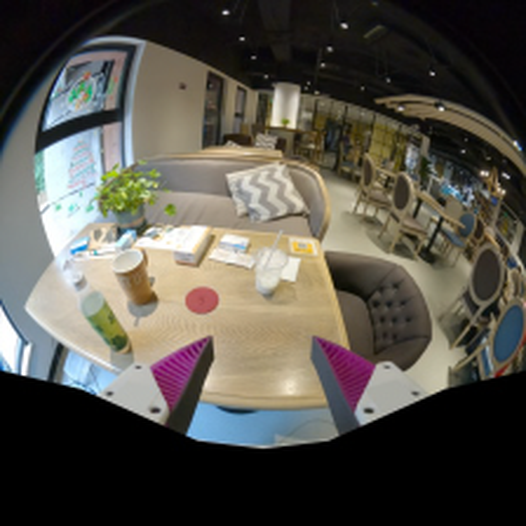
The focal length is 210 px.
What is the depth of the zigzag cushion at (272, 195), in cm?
145.3
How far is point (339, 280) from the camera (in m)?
0.92
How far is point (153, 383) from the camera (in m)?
0.07
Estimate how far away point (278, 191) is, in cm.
134.6
